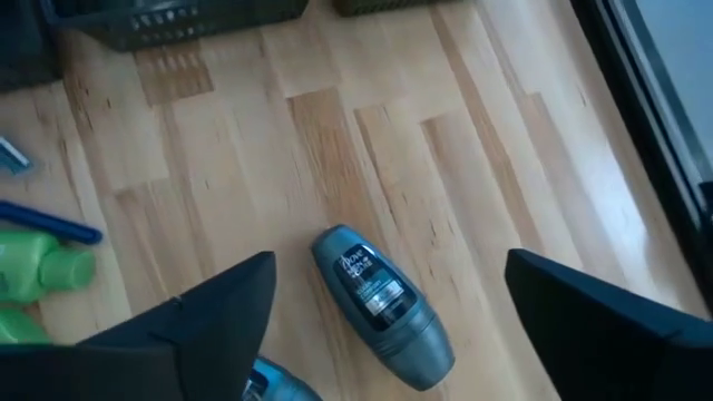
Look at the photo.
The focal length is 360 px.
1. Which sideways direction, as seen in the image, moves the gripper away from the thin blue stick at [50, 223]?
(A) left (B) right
B
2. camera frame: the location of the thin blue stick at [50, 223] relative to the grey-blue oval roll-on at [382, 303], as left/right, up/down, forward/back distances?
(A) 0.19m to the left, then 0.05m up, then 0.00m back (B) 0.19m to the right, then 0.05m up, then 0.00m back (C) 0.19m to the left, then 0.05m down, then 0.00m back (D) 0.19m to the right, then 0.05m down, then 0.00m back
A
